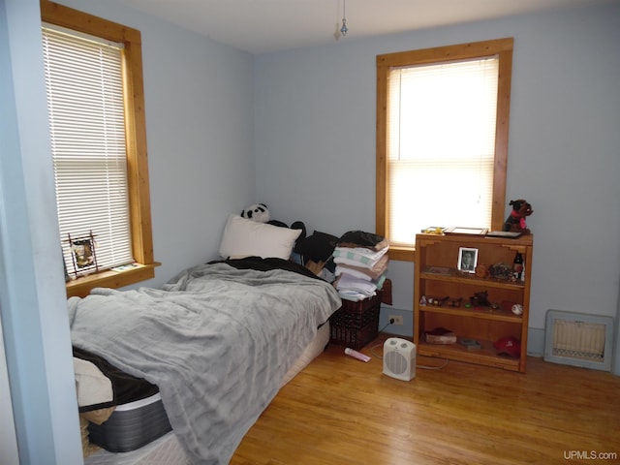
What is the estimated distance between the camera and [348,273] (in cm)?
335

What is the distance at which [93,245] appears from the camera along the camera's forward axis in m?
2.77

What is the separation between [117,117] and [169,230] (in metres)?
0.85

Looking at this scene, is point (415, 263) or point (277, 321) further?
point (415, 263)

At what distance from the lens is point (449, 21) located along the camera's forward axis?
3152 mm

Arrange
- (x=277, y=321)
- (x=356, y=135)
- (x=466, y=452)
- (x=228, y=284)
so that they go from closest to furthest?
(x=466, y=452) → (x=277, y=321) → (x=228, y=284) → (x=356, y=135)

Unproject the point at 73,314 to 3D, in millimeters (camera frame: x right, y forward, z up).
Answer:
(-1201, 2229, -415)

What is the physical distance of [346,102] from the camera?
12.2ft

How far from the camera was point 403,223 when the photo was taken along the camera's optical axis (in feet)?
12.0

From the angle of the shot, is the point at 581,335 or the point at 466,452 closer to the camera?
the point at 466,452

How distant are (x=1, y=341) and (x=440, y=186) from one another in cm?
306

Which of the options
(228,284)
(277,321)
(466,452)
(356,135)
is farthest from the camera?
(356,135)

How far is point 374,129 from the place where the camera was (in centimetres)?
362

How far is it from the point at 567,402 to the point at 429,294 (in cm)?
118

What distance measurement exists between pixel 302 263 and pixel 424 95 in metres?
1.72

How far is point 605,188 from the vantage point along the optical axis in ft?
9.74

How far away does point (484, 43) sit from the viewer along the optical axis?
3.15 metres

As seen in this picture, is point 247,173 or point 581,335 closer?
point 581,335

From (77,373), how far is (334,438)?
1.31 meters

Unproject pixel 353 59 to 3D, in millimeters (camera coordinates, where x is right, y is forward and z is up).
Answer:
(356, 3635, 1430)

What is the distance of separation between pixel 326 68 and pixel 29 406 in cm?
333

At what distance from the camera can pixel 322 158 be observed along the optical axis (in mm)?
3865

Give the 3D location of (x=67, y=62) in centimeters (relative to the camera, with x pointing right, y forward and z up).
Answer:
(-140, 254, 98)
